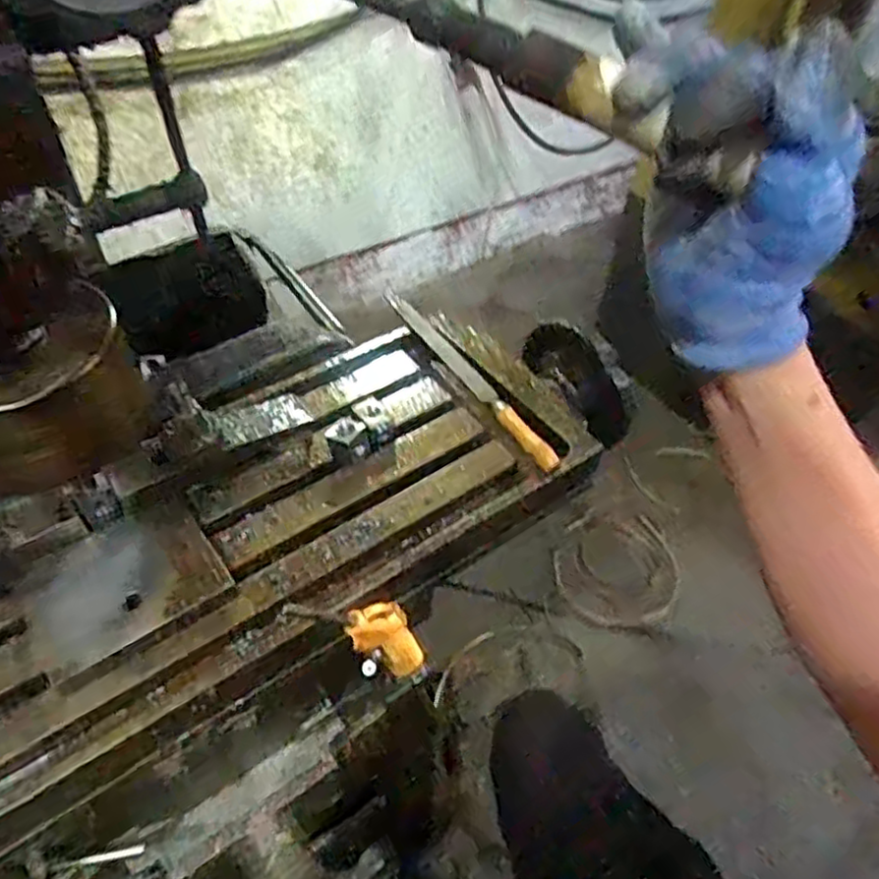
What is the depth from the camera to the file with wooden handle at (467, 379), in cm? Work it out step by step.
Opposite edges: (392, 293), (554, 471)
Physical size parallel to the image plane ≈ 23.3 cm
Size in the image = √((554 − 392)² + (471 − 293)²) = 241 px
Focal length ≈ 700 px
Distance from the camera = focal length × physical size / size in the image = 700 × 23.3 / 241 = 67.7 cm
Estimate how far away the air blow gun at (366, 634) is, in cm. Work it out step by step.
Opposite edges: (283, 614), (404, 610)
Physical size parallel to the image plane ≈ 9.4 cm
Size in the image = √((404 − 283)² + (614 − 610)²) = 121 px
Distance from the camera = focal length × physical size / size in the image = 700 × 9.4 / 121 = 54.4 cm
